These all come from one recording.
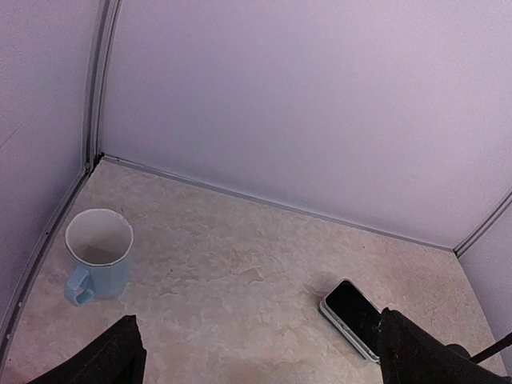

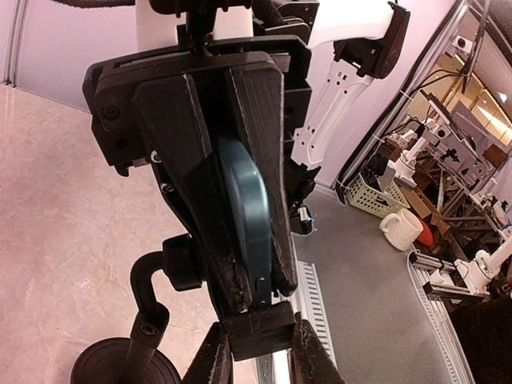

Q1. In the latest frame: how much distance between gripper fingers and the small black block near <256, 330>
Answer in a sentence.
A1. I estimate 1.1 cm.

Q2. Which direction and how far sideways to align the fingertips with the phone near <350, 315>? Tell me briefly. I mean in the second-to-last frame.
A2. 15.6 cm right, approximately.

